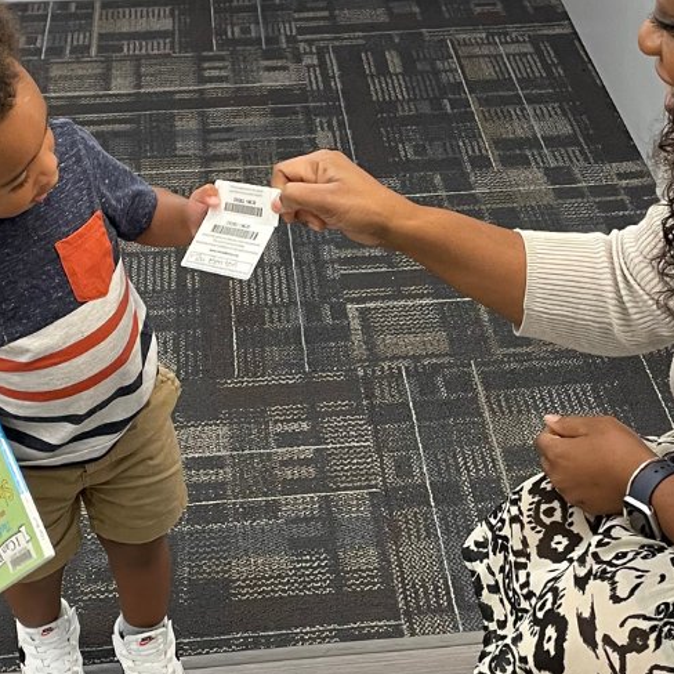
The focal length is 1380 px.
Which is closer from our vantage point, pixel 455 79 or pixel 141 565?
pixel 141 565

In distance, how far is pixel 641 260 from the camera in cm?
134

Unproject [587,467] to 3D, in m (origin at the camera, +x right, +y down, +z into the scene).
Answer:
(0.23, 0.12, 1.25)

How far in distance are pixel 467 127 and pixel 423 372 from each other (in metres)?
0.78

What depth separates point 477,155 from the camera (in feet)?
8.53

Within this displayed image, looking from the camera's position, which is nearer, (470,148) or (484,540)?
(484,540)

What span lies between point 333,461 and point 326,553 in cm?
18

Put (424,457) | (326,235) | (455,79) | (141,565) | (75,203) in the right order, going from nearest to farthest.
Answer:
(75,203)
(141,565)
(424,457)
(326,235)
(455,79)

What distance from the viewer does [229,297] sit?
225 cm

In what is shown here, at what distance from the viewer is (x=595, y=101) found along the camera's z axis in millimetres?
2760

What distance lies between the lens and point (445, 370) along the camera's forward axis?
2075 millimetres

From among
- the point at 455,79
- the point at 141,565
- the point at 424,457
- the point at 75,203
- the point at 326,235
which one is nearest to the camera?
the point at 75,203

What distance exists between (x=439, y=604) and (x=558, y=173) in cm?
110

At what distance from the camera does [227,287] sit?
2.27 metres

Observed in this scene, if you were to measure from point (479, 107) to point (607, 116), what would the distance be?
251 millimetres

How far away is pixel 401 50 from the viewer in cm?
298

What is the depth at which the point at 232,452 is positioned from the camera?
1.93 m

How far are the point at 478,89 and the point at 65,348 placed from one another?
1.75 m

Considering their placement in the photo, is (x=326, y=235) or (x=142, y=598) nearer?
(x=142, y=598)

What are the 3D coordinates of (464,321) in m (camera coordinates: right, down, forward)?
(0.20, -0.02, 2.18)

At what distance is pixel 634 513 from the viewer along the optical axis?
123 centimetres

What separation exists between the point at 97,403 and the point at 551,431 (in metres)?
0.43

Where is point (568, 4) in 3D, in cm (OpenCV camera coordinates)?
(52, -74, 308)
